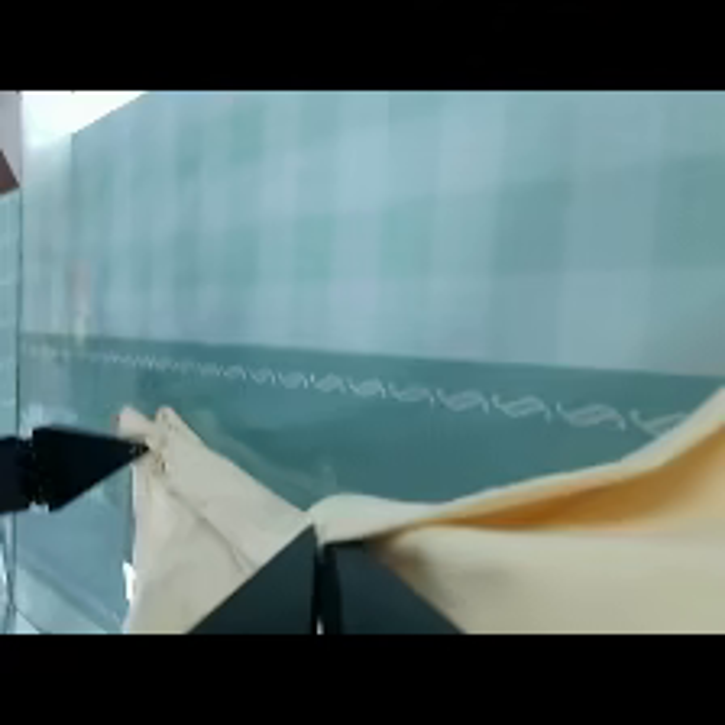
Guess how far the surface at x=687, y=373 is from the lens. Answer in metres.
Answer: 0.272
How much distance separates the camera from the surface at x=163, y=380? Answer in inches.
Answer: 22.8
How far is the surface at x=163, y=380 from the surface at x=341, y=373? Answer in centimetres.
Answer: 20.7
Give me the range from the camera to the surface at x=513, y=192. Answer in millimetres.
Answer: 330
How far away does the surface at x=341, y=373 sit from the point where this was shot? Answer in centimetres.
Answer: 42.0
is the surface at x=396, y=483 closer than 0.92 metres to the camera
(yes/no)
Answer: yes
